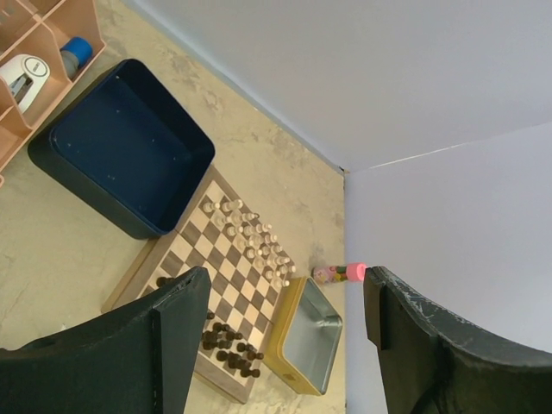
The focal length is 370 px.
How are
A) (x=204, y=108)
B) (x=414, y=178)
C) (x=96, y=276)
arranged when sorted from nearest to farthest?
1. (x=96, y=276)
2. (x=204, y=108)
3. (x=414, y=178)

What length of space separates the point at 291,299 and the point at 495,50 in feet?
2.044

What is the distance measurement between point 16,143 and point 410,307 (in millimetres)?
447

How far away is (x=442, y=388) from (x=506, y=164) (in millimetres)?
997

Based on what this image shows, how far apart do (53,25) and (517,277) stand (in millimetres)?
967

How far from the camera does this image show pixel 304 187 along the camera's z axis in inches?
36.39

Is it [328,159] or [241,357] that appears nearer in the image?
[241,357]

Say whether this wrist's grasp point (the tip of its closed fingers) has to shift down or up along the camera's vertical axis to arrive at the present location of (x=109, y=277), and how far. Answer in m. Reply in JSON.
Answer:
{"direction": "down", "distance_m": 0.065}

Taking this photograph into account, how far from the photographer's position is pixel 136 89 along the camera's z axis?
571 millimetres

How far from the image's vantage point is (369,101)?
0.833 m

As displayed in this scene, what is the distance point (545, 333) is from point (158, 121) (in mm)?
868

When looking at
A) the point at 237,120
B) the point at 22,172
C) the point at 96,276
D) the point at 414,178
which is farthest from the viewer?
the point at 414,178

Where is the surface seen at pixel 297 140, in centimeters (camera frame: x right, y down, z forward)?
(5.5, -16.8, 93.8)

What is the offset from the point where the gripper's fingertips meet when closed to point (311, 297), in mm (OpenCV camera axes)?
(75, 176, 679)

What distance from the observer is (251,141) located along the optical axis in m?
0.789

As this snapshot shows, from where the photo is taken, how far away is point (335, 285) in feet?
3.187

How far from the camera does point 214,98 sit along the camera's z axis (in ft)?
2.363

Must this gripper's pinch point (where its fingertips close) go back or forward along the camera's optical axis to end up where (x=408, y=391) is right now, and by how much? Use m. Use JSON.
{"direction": "back", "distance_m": 0.056}

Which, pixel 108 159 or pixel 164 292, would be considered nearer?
pixel 164 292

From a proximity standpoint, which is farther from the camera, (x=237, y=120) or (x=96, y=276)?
(x=237, y=120)

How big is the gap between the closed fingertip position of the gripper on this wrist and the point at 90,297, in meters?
0.413

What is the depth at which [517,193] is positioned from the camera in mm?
850

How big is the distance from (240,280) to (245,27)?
0.446 metres

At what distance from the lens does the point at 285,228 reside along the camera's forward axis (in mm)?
829

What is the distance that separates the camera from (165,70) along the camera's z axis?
0.637 meters

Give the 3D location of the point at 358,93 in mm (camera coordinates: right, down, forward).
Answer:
(183, -251, 810)

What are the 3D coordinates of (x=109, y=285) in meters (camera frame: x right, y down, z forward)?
(-0.214, 0.102, 0.497)
